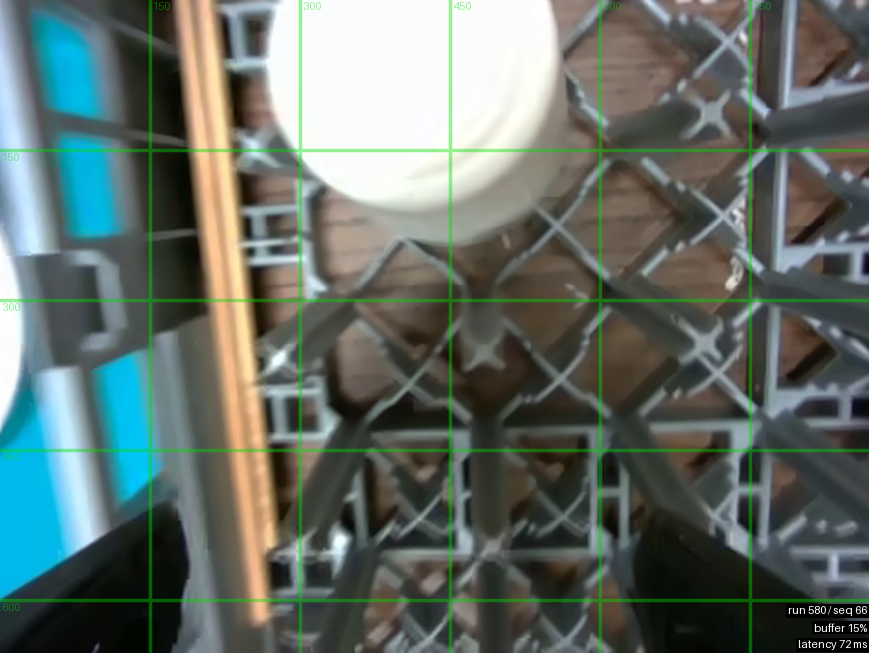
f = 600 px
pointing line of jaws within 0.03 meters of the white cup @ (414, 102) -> No.
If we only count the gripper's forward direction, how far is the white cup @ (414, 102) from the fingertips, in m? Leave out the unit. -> 0.053
